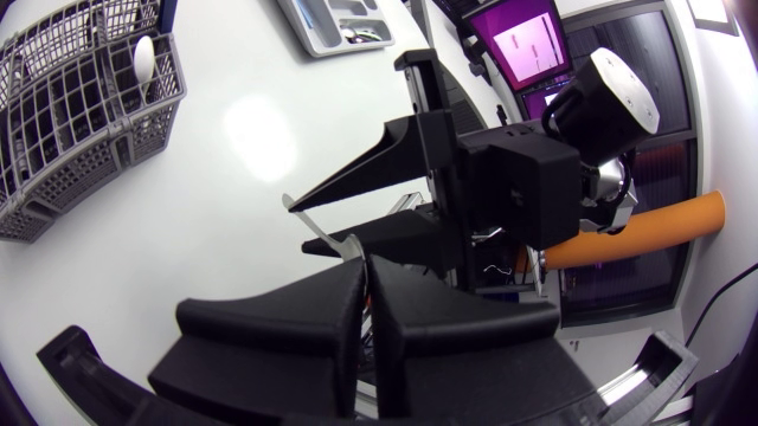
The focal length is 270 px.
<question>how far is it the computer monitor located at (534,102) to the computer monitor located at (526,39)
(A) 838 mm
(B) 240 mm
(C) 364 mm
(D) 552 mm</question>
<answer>(D)</answer>
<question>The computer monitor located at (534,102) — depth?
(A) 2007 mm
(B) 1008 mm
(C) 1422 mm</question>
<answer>(C)</answer>
